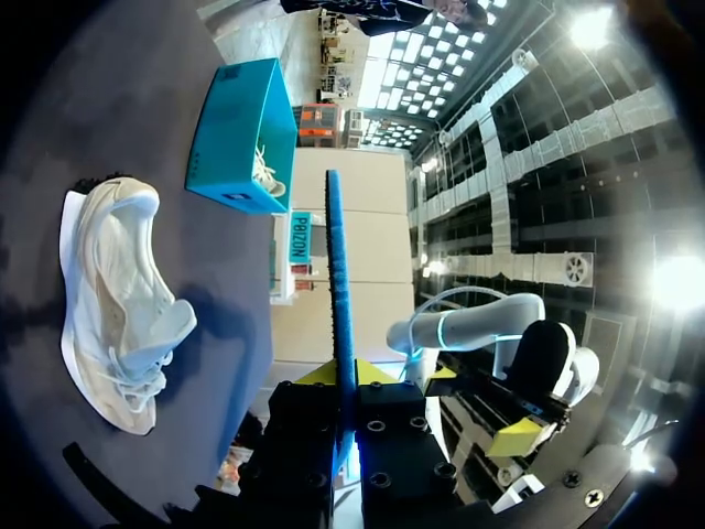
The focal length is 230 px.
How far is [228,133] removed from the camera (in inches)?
12.70

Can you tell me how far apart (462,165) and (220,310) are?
736.3 cm

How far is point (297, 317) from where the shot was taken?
220.6 cm

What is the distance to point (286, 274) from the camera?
1.739 metres

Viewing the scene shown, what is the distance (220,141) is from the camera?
323 millimetres

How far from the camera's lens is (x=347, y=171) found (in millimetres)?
2529

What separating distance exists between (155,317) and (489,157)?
670.9 centimetres

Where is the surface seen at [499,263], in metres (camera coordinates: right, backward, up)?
(3.674, -4.899, 0.153)

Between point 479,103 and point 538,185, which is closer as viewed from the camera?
point 538,185

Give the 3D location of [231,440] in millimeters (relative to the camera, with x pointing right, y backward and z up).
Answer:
(-328, -455, -471)

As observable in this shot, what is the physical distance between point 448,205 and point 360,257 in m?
5.421

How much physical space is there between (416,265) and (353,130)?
5.333 metres

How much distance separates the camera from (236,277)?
620mm

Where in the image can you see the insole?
[334, 277]

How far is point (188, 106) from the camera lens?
0.264 meters

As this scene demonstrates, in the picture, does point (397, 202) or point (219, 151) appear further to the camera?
point (397, 202)

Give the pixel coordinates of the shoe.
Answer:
(116, 299)

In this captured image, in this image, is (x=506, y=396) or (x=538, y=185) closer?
(x=506, y=396)

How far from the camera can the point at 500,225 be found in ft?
15.666
